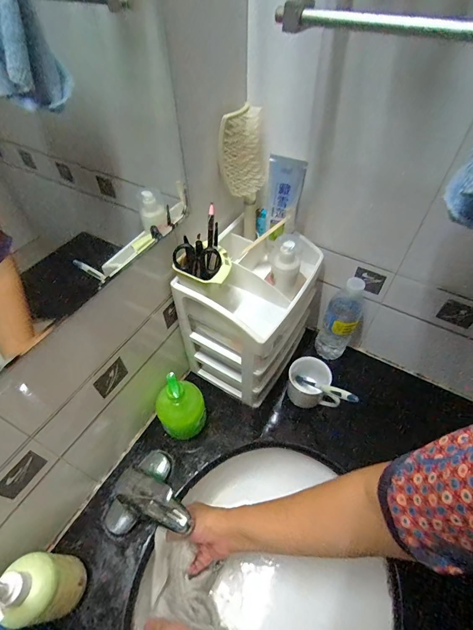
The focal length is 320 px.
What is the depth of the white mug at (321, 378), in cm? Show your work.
Edges: (289, 399), (339, 399)
Actual span across the line of sight ≈ 9.9 cm
Span in pixels = 339 − 289 = 50 px
Depth = focal length × actual span / span in pixels = 320 × 9.9 / 50 = 63.4 cm
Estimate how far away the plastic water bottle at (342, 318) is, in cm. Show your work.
Edges: (358, 277), (328, 361)
Actual span across the line of sight ≈ 17.7 cm
Span in pixels = √((358 − 328)² + (361 − 277)²) = 89 px
Depth = focal length × actual span / span in pixels = 320 × 17.7 / 89 = 63.6 cm
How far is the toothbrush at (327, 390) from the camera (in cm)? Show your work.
Edges: (294, 378), (359, 400)
Actual span across the line of sight ≈ 12.5 cm
Span in pixels = √((359 − 294)² + (400 − 378)²) = 69 px
Depth = focal length × actual span / span in pixels = 320 × 12.5 / 69 = 58.0 cm
